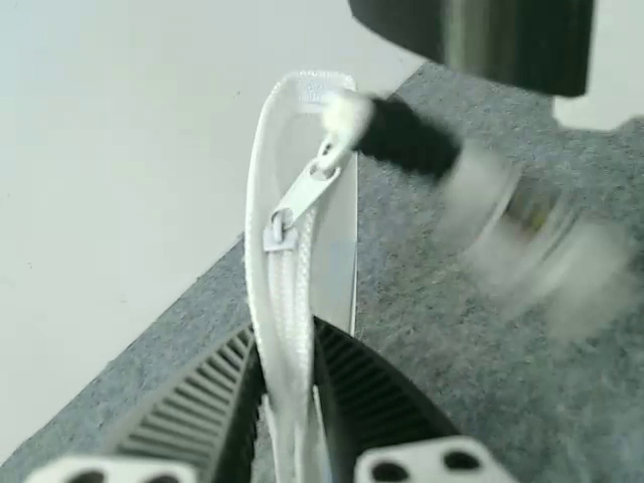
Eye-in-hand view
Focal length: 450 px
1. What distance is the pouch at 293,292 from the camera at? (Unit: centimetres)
Depth: 11 centimetres.
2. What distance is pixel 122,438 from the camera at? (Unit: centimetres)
Depth: 8 centimetres.
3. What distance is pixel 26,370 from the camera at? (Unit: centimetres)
Depth: 51 centimetres.
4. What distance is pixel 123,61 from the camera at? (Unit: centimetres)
Depth: 42 centimetres.
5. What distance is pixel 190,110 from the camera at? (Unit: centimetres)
Depth: 47 centimetres.
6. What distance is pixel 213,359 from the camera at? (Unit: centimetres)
Depth: 10 centimetres.
